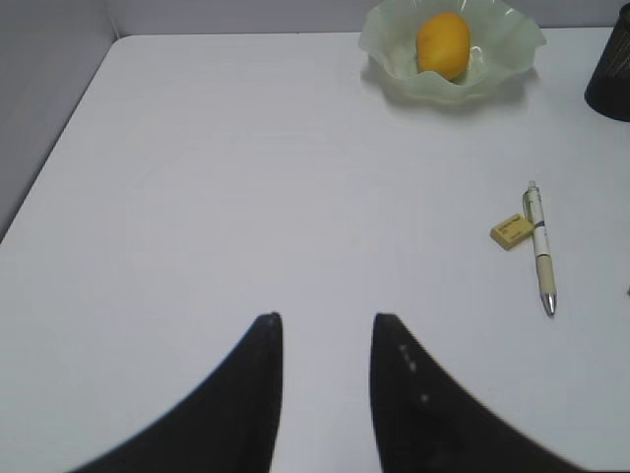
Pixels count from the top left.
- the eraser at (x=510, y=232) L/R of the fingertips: right
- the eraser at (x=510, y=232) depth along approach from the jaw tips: 295 millimeters
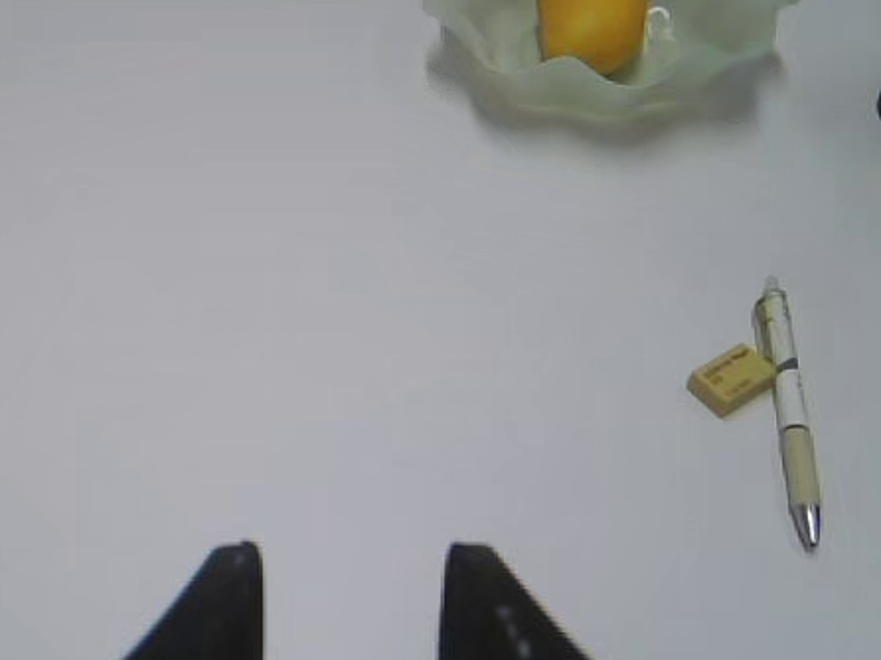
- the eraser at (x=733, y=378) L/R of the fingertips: right
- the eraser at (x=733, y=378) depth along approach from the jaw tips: 295 millimeters
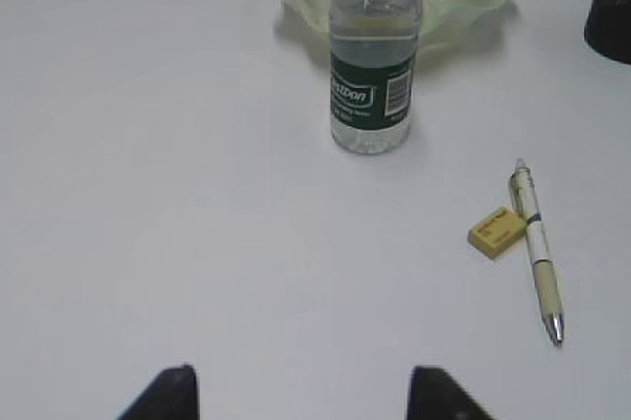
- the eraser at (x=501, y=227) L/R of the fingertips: right
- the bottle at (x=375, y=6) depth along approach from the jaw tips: 350 millimeters
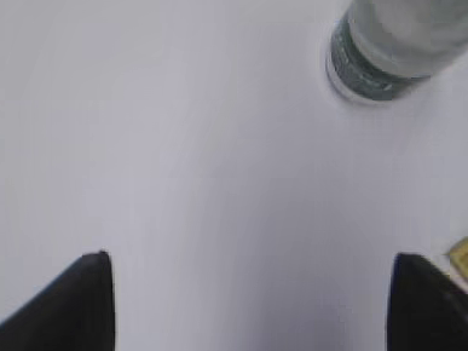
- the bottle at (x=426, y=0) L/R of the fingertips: right
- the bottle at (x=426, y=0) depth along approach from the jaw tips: 148 millimeters
